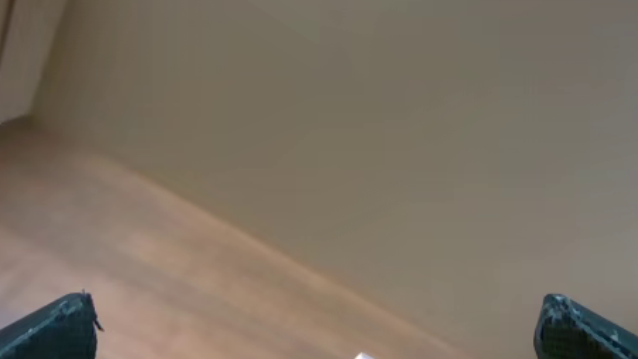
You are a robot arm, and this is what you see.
Prompt: I'm trying to figure out if pixel (60, 226) or pixel (164, 222) is closer to the camera. Which?
Response: Pixel (60, 226) is the nearer one.

Prompt: Find the real distance, not the image one, between pixel (60, 226) and pixel (164, 222).
Response: Somewhere around 174 millimeters.

Prompt: What's the camera depth reading for pixel (225, 86)?
Response: Roughly 802 millimeters.

Prompt: How long would a straight line from pixel (307, 88) to pixel (282, 51) be?
Response: It's about 75 millimeters.

Prompt: How far away does pixel (50, 89) sit from the point where this was shot?
Response: Somewhere near 855 millimeters.

Prompt: Give me the range from the camera to pixel (282, 51).
Response: Pixel (282, 51) sits about 760 millimeters away.

